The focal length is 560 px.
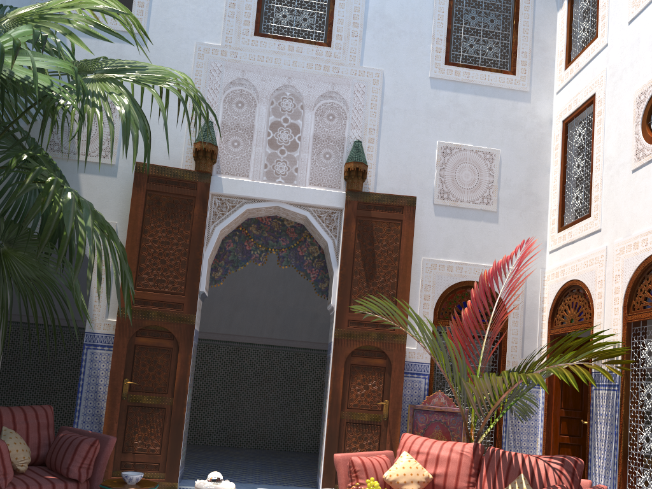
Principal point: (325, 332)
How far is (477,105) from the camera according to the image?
4806mm

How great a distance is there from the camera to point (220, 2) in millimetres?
4614

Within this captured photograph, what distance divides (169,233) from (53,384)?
358 centimetres

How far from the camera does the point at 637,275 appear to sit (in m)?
3.56

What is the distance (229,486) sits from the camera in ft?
4.92

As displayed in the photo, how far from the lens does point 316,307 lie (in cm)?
728

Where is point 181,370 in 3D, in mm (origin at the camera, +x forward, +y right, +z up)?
(4234, -1095, -286)

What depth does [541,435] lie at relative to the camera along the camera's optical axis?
4546 millimetres

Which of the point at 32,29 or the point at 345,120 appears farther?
the point at 345,120

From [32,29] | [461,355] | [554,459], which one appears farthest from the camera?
[461,355]

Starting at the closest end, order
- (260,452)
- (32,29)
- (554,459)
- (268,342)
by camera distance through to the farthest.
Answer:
1. (32,29)
2. (554,459)
3. (260,452)
4. (268,342)

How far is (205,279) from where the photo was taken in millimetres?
4406

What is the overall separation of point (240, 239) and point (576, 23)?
3439mm

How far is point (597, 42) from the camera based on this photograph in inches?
168

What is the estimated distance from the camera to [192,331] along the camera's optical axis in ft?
14.0

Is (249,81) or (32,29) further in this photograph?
(249,81)

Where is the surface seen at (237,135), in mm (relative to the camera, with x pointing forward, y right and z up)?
(4525, -721, 1596)

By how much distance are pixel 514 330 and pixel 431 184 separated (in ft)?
4.63

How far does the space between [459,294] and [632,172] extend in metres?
1.52

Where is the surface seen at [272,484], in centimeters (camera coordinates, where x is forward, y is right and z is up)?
(464, -44, -127)

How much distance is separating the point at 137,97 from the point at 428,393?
333 cm

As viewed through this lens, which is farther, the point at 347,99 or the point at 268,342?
the point at 268,342

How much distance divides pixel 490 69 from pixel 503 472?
141 inches
